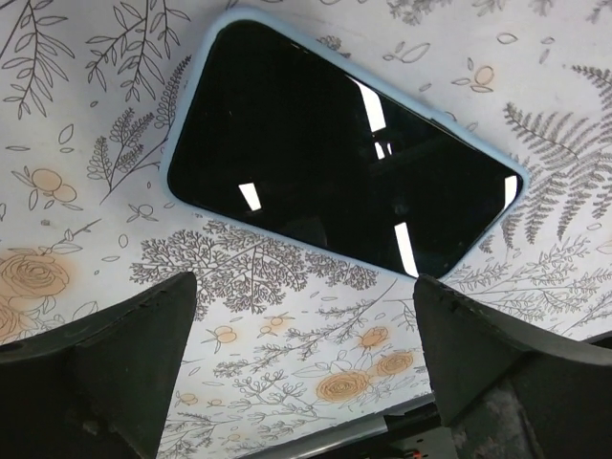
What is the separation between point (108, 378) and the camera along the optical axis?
3.30 inches

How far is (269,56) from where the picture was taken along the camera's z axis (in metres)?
0.118

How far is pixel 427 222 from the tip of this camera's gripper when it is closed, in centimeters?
6.6

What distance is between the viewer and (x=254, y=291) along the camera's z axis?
0.196 m

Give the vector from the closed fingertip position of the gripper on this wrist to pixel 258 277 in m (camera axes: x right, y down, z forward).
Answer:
(-0.023, 0.004, 0.042)

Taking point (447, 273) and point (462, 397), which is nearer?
point (462, 397)

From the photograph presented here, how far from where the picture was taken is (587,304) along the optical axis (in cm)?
26.1

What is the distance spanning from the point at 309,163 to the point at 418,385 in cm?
22.2

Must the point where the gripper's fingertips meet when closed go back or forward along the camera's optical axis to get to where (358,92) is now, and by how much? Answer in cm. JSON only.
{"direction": "back", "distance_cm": 2.0}

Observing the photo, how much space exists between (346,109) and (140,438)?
0.120 m

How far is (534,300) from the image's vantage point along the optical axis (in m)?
0.246

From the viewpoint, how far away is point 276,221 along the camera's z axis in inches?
6.13

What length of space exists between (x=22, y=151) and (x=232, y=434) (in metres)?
0.243

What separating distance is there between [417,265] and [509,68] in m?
0.094

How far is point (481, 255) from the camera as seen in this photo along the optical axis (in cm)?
21.0

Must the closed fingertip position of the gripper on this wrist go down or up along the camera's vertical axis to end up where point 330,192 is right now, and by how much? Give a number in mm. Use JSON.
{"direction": "up", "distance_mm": 36}

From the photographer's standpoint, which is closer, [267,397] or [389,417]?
[267,397]

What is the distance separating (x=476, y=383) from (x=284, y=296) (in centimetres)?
12.2

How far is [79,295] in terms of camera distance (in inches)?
7.00

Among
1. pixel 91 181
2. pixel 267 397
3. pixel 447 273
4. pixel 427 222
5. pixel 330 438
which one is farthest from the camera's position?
pixel 330 438

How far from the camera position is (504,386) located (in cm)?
8.0

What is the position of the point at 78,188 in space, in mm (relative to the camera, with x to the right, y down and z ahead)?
(-90, -17, 146)

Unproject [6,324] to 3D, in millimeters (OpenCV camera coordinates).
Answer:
(-148, 45, 181)

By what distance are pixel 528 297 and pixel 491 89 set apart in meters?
0.154

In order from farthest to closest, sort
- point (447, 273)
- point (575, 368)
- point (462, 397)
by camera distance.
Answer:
point (447, 273), point (462, 397), point (575, 368)

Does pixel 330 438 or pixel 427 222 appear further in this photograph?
pixel 330 438

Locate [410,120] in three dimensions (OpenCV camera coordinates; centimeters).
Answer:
(3.8, -4.2, 13.8)
